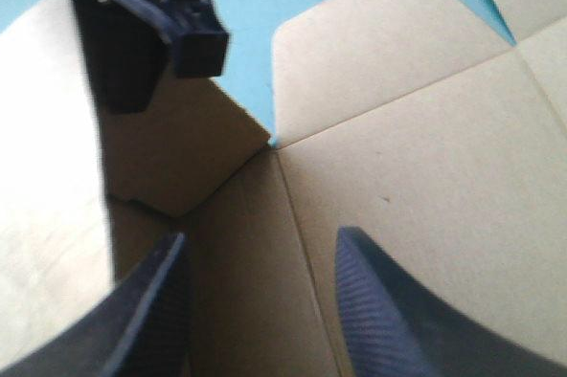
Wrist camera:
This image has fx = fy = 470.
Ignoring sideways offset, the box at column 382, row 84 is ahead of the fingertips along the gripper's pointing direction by 202 mm.
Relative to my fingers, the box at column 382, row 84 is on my right.
